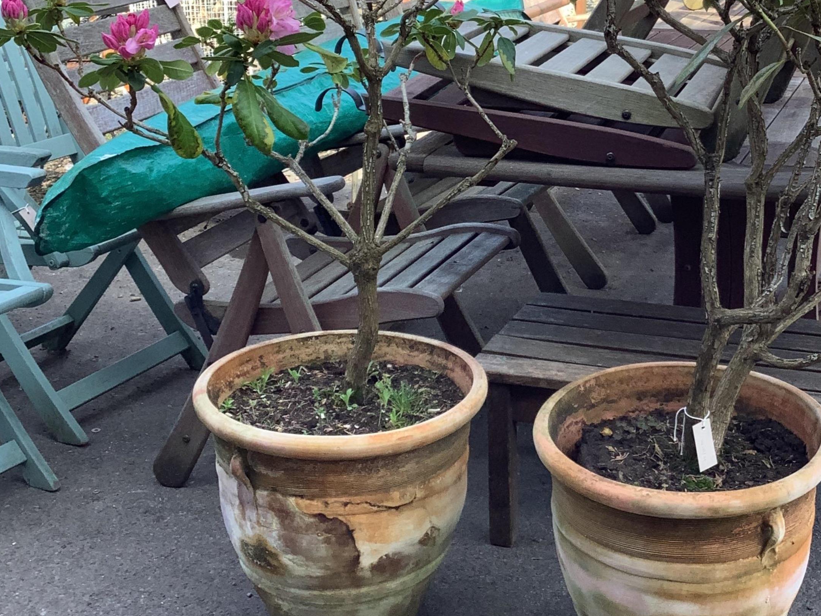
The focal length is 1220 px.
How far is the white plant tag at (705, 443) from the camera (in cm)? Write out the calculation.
Opposite edges: (700, 419), (709, 470)
Physical size ~ 8.7 cm
Size in pixels = sqrt((709 - 700)**2 + (470 - 419)**2) = 52 px
Distance = focal length * physical size / size in pixels = 1220 * 8.7 / 52 = 204.1 cm
